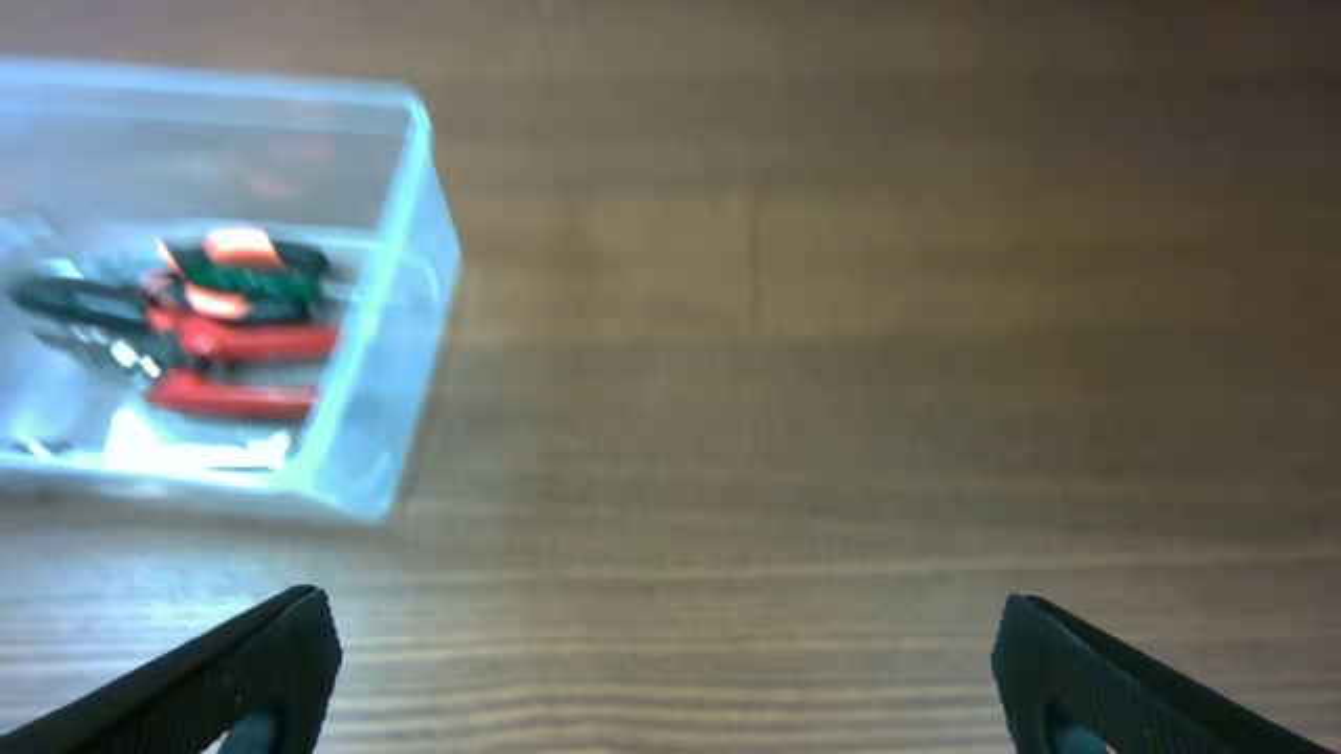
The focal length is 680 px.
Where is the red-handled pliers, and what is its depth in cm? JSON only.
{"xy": [133, 336], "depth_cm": 35.0}
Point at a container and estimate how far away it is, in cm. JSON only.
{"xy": [151, 153], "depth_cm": 39.2}
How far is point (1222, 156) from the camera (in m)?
0.416
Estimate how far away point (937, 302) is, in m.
0.369
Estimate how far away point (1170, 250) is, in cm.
38.4
